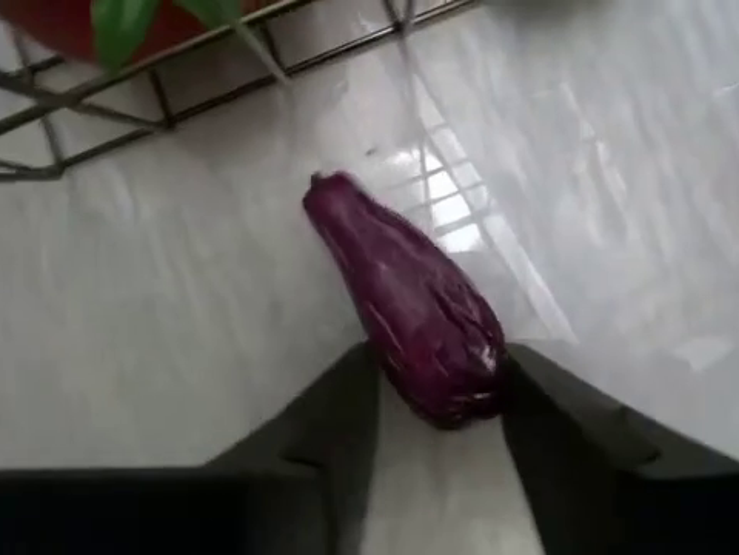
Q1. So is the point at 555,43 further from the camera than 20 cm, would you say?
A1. No.

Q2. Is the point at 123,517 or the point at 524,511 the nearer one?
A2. The point at 123,517.

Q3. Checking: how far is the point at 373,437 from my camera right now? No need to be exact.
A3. Roughly 10 cm.

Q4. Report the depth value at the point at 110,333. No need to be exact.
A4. Roughly 12 cm.

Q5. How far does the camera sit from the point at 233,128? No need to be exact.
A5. Roughly 12 cm.

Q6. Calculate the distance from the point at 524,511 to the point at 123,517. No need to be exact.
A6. Roughly 10 cm.

